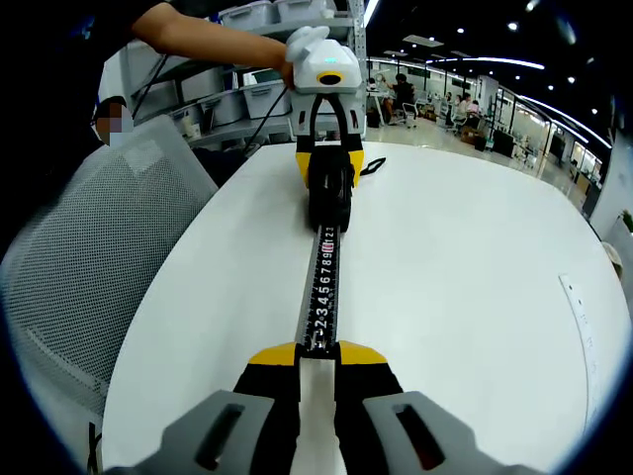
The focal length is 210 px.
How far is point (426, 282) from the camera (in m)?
0.183
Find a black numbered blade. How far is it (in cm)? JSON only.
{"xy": [319, 327], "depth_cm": 13.1}
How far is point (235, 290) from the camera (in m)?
0.188
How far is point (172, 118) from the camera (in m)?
1.034
